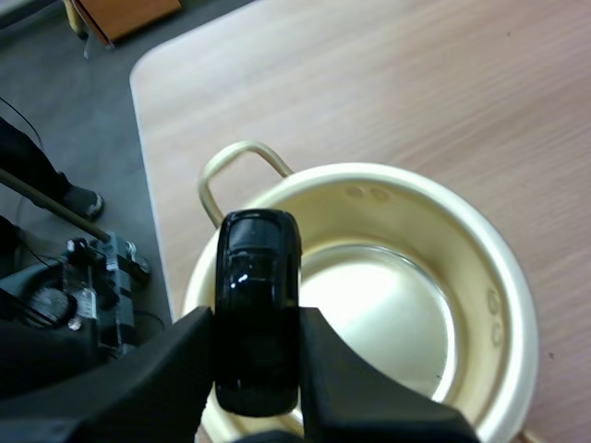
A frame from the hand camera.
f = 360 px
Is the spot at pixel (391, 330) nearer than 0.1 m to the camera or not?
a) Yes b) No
b) No
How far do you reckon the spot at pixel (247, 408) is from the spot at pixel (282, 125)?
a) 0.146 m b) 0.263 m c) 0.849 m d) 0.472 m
b) 0.263 m
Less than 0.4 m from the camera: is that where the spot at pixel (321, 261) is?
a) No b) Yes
b) Yes
